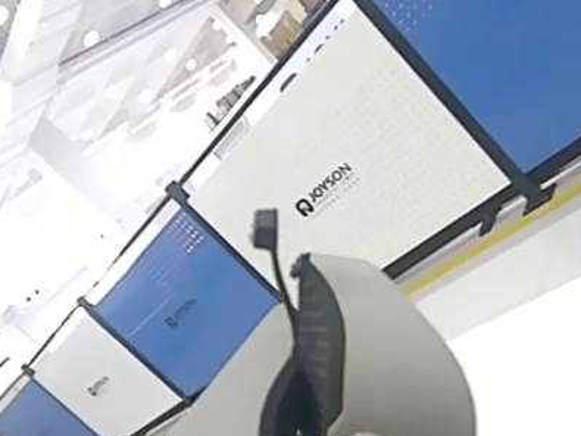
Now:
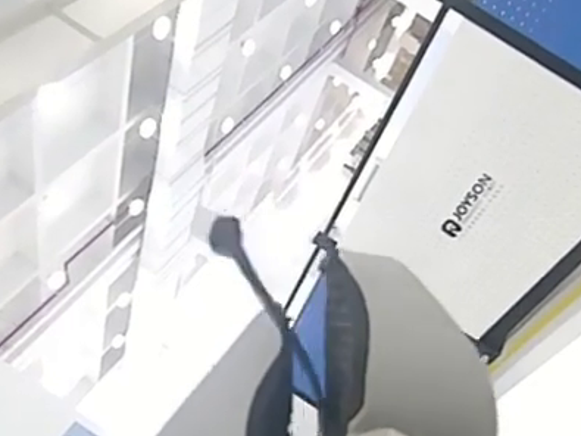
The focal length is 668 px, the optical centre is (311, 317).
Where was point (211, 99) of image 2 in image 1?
[77, 5]
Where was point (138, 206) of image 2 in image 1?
out of view
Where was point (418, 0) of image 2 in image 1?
out of view
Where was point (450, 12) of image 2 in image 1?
out of view
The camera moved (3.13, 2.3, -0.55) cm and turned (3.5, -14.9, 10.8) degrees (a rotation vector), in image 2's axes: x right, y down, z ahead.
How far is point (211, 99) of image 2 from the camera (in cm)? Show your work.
In image 1: (77, 5)
Lens distortion: small
With the camera's turn undone = (77, 5) rotated by (-3.5, 14.9, -10.8) degrees = (217, 100)
Disparity in x = 217 − 211 = 6 px, too small to triangulate
Depth by eye ≈ 867.5 cm
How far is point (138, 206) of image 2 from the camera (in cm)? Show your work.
In image 1: out of view, so can't triangulate
Depth by eye ≈ 898.9 cm
